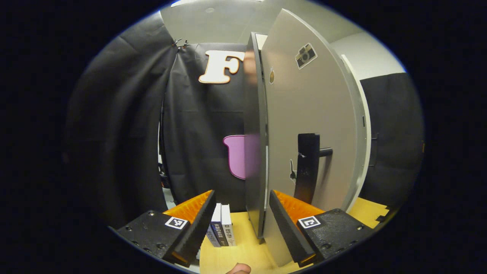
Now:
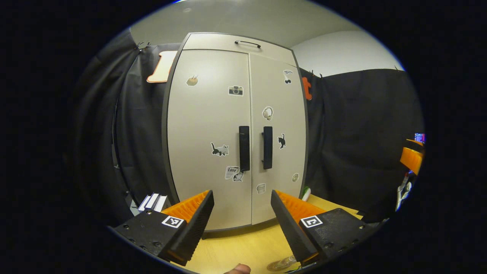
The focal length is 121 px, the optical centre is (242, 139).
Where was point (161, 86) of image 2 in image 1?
[216, 88]
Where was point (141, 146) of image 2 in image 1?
[194, 153]
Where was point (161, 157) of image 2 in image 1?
[219, 165]
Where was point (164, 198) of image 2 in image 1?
[227, 207]
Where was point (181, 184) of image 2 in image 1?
hidden
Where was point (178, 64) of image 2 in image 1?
[268, 63]
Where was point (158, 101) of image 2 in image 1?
[215, 104]
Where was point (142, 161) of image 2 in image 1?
[193, 169]
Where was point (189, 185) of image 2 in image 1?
hidden
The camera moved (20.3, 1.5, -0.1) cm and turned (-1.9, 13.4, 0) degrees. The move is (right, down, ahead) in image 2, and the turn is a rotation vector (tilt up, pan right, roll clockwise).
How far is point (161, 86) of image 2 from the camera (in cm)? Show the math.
Match in image 1: (216, 88)
Lens distortion: too large to triangulate
Estimated depth ≈ 53.2 cm
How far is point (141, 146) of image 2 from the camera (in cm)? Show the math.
Match in image 1: (194, 153)
Lens distortion: too large to triangulate
Estimated depth ≈ 53.1 cm
